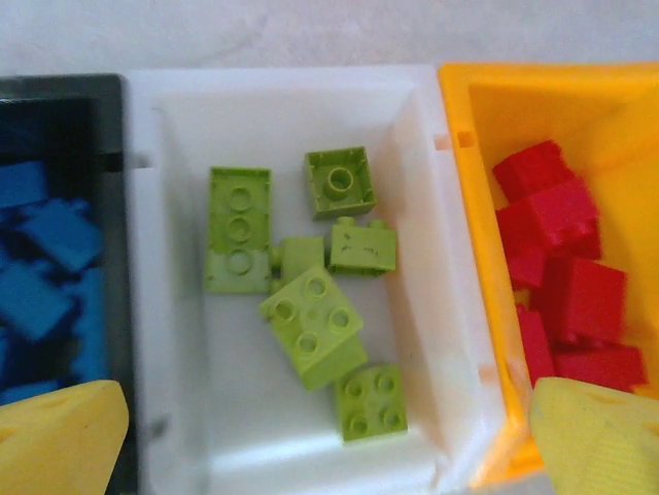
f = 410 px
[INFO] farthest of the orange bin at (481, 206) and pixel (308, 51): Pixel (308, 51)
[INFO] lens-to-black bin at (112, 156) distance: 14.0 cm
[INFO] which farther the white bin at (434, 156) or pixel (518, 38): Pixel (518, 38)
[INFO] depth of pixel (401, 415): 18.8 cm
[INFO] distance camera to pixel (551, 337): 19.5 cm
